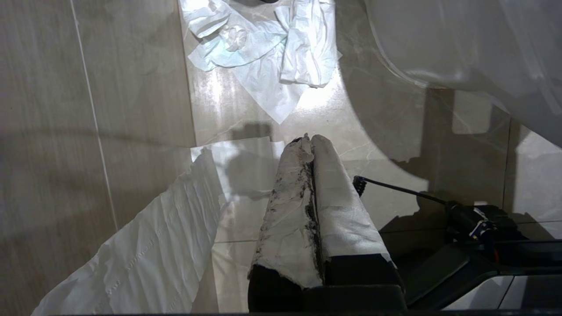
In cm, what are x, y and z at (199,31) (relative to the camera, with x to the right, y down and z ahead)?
(-14.5, -22.4, 48.9)

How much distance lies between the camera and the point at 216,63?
1.757 ft

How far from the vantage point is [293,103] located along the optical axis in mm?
545

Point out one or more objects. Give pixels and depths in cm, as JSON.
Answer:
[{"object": "flat paper sheet", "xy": [145, 246], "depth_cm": 18.7}]

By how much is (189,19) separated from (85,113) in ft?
1.032

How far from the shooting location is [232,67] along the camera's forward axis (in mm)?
536

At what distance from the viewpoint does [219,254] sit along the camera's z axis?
61.9 centimetres

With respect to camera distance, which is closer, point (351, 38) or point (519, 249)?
point (519, 249)

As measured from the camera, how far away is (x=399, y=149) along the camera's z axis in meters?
0.534

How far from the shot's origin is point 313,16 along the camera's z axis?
0.481 meters

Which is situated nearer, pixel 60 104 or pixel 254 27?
pixel 60 104

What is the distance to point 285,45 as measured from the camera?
501 millimetres

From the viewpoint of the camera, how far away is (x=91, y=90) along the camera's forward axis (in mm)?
286

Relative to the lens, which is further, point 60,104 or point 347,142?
point 347,142

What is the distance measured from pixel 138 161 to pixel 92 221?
10.8 centimetres

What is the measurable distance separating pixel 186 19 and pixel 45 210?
0.417 meters

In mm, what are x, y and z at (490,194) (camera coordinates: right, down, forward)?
(405, 67, 549)

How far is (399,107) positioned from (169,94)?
405 millimetres
